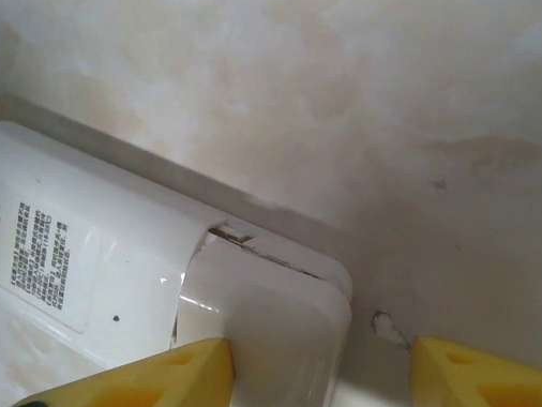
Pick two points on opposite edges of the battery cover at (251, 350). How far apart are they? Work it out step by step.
Real span ≈ 3.8 cm
Edges: (176, 332), (336, 371)
Apparent span = √((336 - 176)² + (371 - 332)²) = 165 px
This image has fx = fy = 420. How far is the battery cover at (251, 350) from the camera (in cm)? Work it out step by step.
Distance from the camera = focal length × real span / apparent span = 420 × 3.8 / 165 = 9.7 cm
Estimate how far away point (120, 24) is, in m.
0.119
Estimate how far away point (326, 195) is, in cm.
10.2
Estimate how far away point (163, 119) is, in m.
0.117
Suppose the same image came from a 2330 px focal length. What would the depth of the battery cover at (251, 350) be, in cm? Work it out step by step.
Distance from the camera = focal length × real span / apparent span = 2330 × 3.8 / 165 = 53.7 cm
